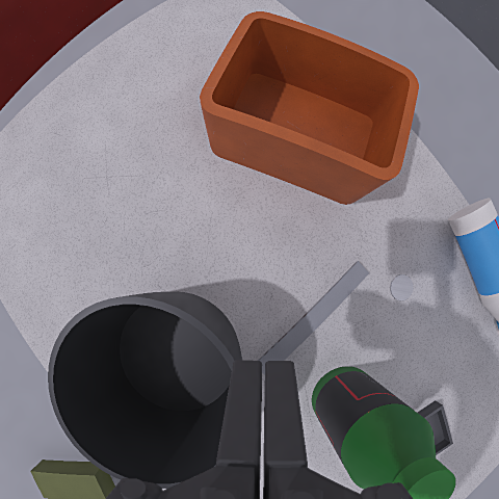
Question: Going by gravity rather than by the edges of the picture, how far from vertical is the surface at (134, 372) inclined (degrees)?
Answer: 90

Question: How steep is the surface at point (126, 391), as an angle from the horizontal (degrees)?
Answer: 87

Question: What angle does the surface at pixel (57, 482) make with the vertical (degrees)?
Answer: 90

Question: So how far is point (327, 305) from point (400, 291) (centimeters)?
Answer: 6.6

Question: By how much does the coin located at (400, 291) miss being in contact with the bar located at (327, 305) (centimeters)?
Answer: 2.3

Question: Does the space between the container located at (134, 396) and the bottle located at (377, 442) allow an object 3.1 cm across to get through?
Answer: Yes

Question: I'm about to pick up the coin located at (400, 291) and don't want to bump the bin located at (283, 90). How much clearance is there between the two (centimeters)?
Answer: 7.1

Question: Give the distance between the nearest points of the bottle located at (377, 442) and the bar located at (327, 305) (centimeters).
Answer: 3.5

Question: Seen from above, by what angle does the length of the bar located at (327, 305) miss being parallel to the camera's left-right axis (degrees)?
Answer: 44

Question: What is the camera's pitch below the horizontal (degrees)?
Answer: 86

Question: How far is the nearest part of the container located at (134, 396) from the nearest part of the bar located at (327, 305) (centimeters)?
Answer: 1.1

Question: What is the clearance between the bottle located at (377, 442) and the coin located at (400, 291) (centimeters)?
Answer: 6.6

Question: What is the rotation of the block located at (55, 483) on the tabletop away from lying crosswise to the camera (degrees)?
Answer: 11

